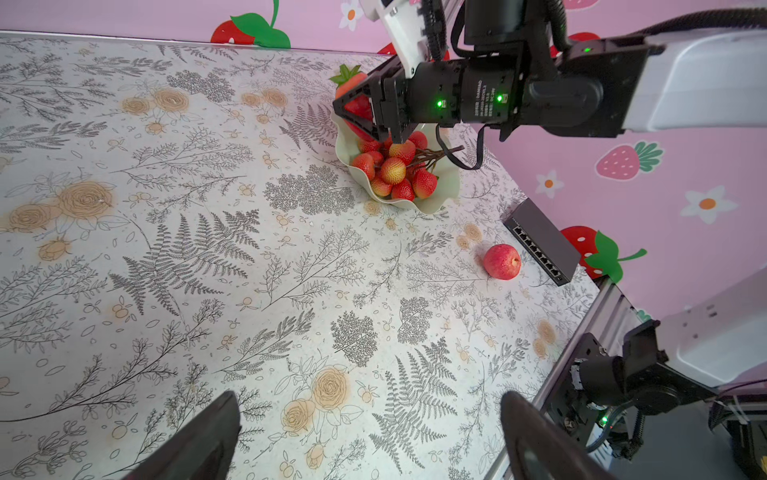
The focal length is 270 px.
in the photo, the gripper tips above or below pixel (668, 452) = Above.
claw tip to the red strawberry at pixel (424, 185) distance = 33.6 cm.
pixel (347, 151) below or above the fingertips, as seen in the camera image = Above.
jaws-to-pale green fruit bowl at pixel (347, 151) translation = 3.2 cm left / 3.3 cm up / 34.4 cm forward.
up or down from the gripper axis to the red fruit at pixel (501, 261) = Down.
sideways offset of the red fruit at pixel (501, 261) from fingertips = 21.0 cm right.
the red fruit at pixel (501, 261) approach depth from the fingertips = 31.1 cm.
